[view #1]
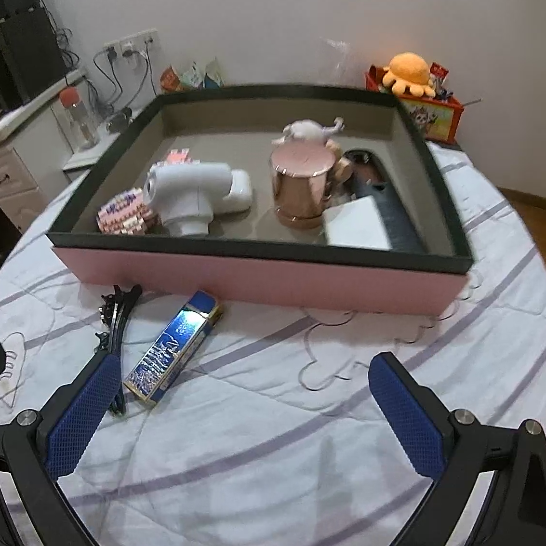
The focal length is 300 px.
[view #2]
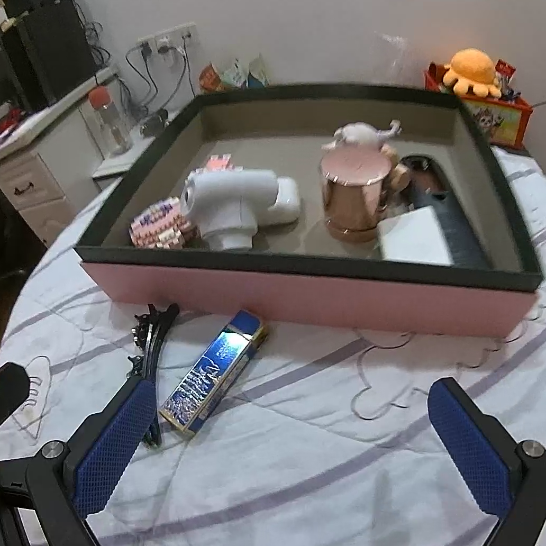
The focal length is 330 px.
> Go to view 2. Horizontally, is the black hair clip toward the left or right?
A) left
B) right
A
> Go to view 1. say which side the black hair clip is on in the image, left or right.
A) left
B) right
A
